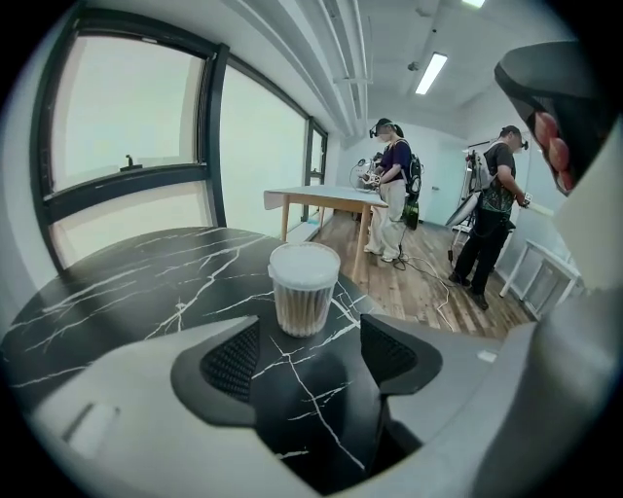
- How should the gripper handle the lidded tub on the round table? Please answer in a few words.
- Grip its sides gently, keeping it upright
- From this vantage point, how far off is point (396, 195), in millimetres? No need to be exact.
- 1324mm.
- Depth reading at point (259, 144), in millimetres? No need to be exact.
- 1155mm.
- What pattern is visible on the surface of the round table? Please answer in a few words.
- White marble-like veins on black
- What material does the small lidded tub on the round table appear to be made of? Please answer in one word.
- Plastic
